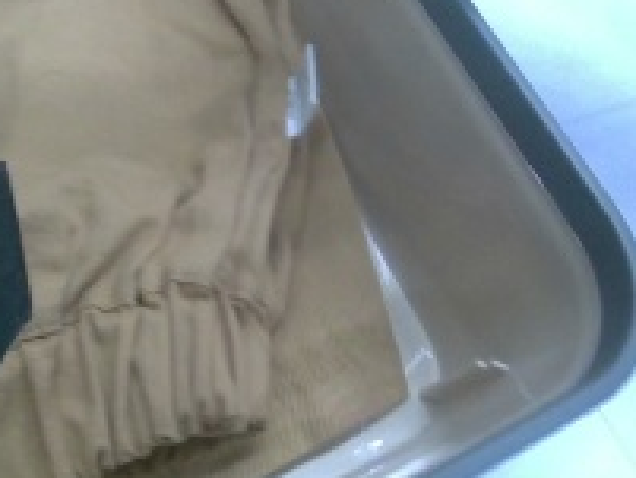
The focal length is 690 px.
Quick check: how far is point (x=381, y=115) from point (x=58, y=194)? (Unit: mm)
106 mm
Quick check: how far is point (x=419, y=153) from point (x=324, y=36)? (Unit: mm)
59 mm
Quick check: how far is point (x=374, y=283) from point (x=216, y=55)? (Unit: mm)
98 mm
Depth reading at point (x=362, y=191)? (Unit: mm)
247 mm
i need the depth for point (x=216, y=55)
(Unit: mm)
244 mm
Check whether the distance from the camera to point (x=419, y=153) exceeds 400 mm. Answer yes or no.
no
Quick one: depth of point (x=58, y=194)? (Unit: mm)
173 mm
